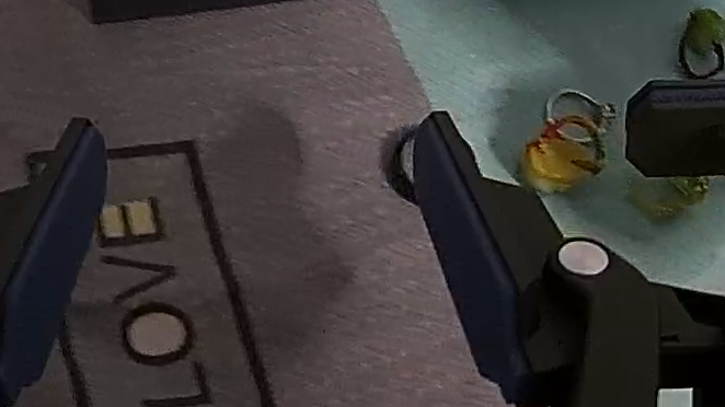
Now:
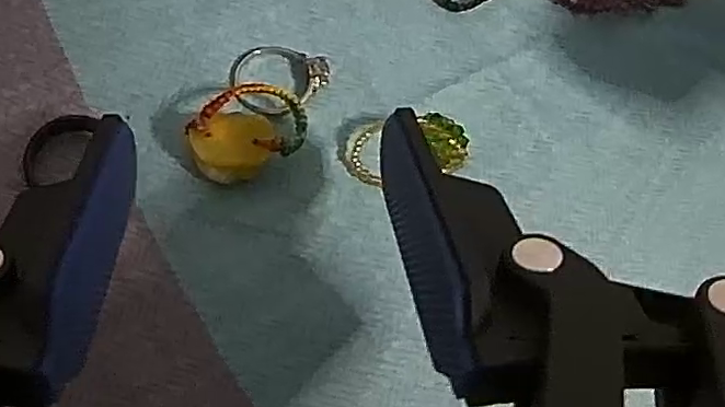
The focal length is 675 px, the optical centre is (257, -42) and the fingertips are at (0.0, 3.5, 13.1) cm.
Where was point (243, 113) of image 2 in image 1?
[564, 138]
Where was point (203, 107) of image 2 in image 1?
[539, 130]
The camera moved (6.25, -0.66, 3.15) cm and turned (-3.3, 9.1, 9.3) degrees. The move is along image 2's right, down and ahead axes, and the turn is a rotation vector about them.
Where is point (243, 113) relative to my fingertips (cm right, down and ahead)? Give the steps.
Match in image 1: (564, 138)
Lens distortion: too large to triangulate
Depth by eye ~ 13.7 cm
Right of the camera = (x - centre x) * depth / focal length = (243 - 257) * 13.7 / 675 = -0.3 cm
Down from the camera = (y - centre y) * depth / focal length = (113 - (-42)) * 13.7 / 675 = 3.1 cm
Offset = (right, down, depth) - fingertips = (-0.3, 3.1, 13.7) - (0.0, 3.5, 13.1) = (-0.3, -0.4, 0.6) cm
If I closed now, would that point be between the fingertips? maybe
